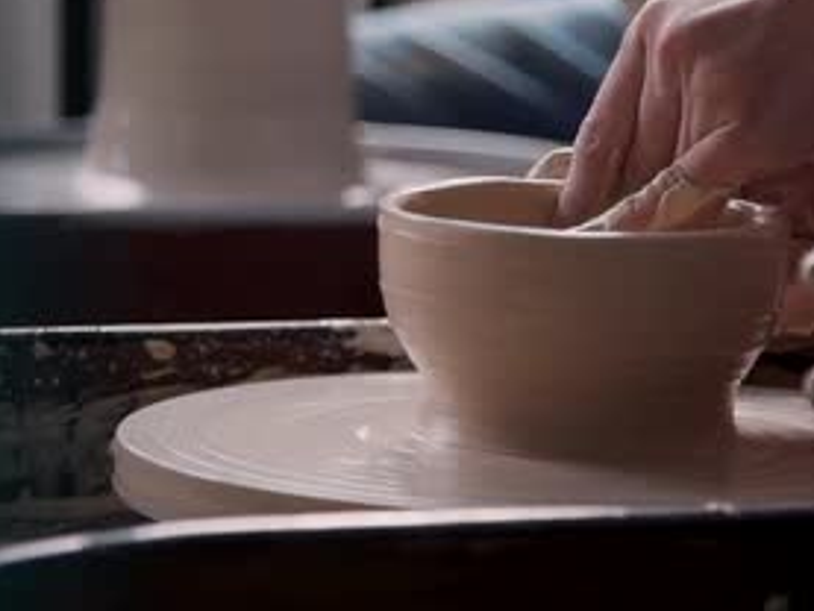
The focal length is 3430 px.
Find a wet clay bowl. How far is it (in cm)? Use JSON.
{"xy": [574, 321], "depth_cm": 109.6}
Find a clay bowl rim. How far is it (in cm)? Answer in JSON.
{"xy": [571, 236], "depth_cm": 108.5}
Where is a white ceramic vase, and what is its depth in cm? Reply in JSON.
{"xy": [227, 51], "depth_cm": 184.7}
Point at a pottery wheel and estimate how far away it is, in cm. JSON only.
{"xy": [424, 471], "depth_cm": 110.1}
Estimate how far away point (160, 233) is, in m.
1.56
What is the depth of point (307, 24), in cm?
186.5
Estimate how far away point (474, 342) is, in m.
1.11
